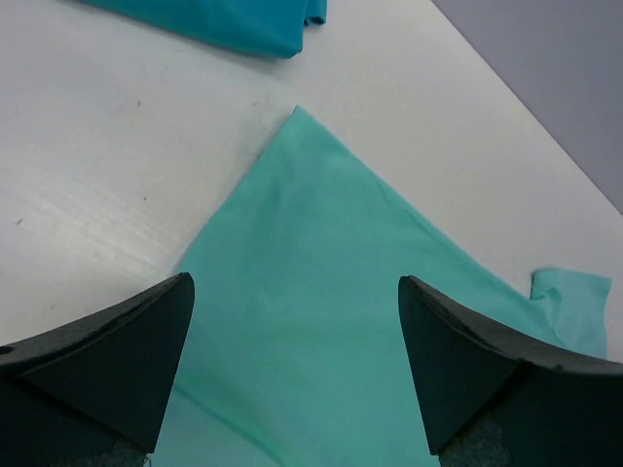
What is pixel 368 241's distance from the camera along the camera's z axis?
354 mm

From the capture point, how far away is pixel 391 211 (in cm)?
37.1

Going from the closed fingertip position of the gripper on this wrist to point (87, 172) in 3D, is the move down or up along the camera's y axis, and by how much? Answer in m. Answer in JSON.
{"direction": "up", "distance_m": 0.061}

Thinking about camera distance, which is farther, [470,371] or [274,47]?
[274,47]

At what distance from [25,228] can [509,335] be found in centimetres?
26.9

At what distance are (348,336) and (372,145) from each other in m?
0.180

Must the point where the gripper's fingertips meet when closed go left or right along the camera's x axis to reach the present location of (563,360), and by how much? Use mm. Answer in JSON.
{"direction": "right", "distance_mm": 51}

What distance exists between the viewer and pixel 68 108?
0.253 meters

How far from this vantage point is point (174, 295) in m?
0.128

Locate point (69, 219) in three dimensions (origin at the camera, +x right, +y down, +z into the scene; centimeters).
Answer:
(-15.6, -1.2, 24.7)

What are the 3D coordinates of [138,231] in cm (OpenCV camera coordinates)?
(-11.9, -0.5, 26.6)

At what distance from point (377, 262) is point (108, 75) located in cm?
26.2

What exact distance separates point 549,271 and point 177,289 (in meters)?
0.495

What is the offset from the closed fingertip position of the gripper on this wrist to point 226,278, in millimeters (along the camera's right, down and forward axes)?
(-57, 14, 139)

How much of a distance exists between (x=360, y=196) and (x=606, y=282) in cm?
43.4

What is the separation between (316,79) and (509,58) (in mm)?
261

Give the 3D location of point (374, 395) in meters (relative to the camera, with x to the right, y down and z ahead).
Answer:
(0.058, 0.140, 0.339)

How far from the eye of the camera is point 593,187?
1.806 feet

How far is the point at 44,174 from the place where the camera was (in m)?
0.243

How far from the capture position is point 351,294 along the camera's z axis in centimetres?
34.0

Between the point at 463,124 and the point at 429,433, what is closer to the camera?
the point at 429,433

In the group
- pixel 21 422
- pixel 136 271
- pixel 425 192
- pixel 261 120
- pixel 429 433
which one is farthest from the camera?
pixel 425 192

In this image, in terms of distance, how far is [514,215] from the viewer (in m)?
0.459

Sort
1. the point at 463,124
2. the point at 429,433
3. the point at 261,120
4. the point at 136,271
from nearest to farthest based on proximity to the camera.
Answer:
the point at 429,433 → the point at 136,271 → the point at 261,120 → the point at 463,124

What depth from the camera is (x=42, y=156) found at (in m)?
0.244

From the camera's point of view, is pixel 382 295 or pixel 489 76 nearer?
pixel 382 295

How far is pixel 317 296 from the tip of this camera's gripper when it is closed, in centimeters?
17.8
